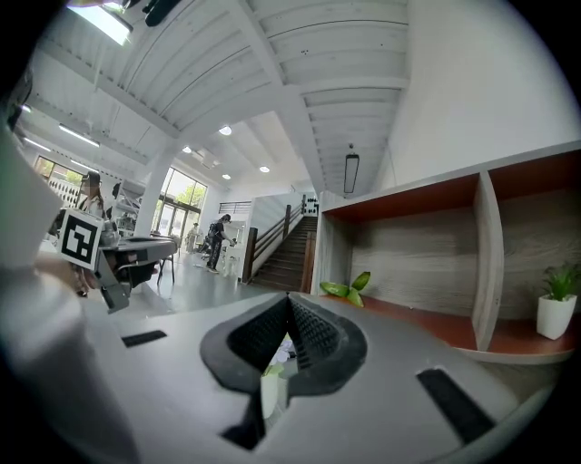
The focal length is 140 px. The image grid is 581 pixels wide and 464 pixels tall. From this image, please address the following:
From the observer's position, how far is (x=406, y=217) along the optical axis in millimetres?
259

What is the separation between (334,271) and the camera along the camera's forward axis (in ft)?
1.118

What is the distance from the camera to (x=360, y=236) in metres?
0.363

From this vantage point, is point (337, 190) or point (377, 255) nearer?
point (377, 255)

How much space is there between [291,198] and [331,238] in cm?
519.1

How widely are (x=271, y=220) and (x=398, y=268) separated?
147.34 inches

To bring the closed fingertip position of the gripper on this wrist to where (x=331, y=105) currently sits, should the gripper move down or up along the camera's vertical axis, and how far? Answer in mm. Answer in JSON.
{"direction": "up", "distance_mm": 1516}

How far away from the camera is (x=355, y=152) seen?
193.9 cm

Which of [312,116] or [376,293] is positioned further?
[312,116]

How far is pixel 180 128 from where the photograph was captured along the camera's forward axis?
158.8cm

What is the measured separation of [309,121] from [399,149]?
1.153 metres

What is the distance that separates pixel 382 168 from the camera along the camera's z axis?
1928 millimetres

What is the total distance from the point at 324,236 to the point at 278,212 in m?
4.002

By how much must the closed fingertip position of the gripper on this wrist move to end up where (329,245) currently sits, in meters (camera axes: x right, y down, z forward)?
(0.106, -0.012, 0.234)

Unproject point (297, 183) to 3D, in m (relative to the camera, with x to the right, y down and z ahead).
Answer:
(0.342, -2.540, 7.360)

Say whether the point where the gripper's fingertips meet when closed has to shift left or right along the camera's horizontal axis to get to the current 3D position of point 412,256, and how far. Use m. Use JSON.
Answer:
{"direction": "right", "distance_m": 0.272}

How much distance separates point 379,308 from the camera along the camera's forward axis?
0.756ft

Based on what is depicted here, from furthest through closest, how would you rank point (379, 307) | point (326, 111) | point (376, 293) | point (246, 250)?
point (246, 250) → point (326, 111) → point (376, 293) → point (379, 307)

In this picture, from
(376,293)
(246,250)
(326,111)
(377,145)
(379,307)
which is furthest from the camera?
(246,250)

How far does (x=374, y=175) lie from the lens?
2372 millimetres

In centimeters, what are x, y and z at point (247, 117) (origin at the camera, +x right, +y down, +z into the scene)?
(-51.4, -132.0, 130.8)

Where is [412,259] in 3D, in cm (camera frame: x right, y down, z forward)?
(26.4, 6.6, 23.7)

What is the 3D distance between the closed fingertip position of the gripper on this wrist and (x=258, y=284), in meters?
3.118

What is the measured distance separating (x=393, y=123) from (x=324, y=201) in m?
1.938

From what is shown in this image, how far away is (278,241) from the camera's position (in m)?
4.237

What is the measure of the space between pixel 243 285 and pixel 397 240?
294.0 centimetres

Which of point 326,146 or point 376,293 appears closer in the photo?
point 376,293
